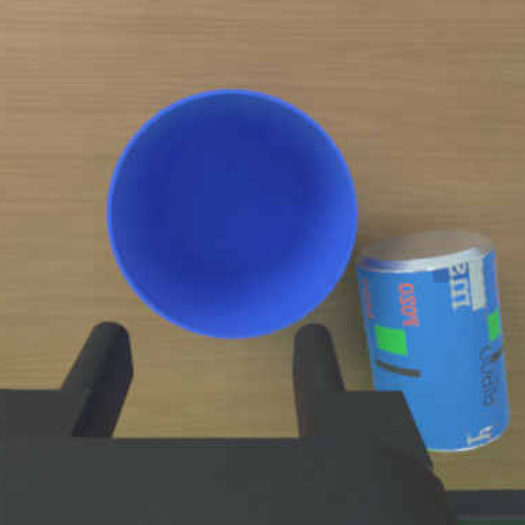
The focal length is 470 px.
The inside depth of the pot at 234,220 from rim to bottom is 8.0 cm.
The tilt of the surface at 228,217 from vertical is 90 degrees.
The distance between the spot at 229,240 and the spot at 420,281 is 11.7 cm.
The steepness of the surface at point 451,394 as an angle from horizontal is 11 degrees.
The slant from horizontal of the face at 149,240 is 80 degrees.
